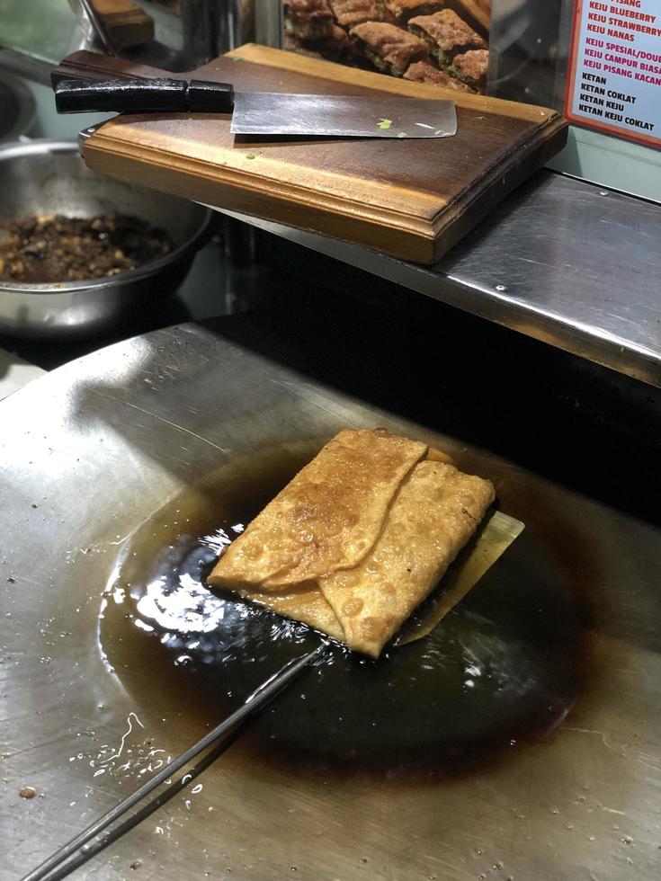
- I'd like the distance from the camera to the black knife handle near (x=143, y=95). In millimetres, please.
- Approx. 1045 mm.
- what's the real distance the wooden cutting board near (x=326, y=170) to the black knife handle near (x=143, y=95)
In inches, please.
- Approx. 6.6 in.
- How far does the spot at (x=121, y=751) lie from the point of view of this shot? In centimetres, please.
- Approx. 87.2 cm.
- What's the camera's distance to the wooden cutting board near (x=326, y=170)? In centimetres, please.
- Approx. 97.4 cm.
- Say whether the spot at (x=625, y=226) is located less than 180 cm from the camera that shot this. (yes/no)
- Yes.
